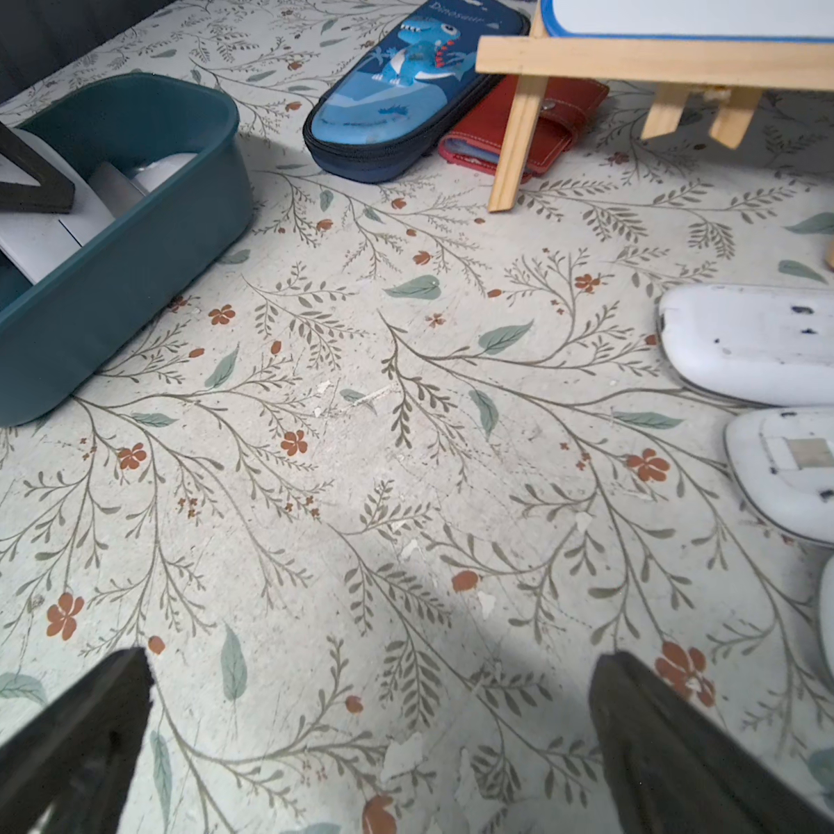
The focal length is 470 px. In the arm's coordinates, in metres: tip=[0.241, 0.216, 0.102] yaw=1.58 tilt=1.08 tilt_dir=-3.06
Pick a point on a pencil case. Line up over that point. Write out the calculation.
Pencil case: pixel (413, 87)
Spot straight below the gripper: (411, 716)
Offset right in the picture ≈ 0.019 m
Offset up in the picture ≈ 0.357 m
Picture right, in the arm's axes = (cos(yaw), sin(yaw)) = (cos(1.58), sin(1.58)) = (-0.009, 1.000)
Picture up, in the arm's axes = (-sin(yaw), cos(yaw)) = (-1.000, -0.009)
Move = offset right * picture right + offset up * picture up = 0.019 * (-0.009, 1.000) + 0.357 * (-1.000, -0.009) = (-0.357, 0.016) m
Target = tip + move = (0.241, 0.216) + (-0.357, 0.016) = (-0.116, 0.232) m
Length of the move = sqrt((-0.357)^2 + 0.016^2) = 0.357 m
Lined up already (within 0.02 m)? 0.357 >= 0.02, so no
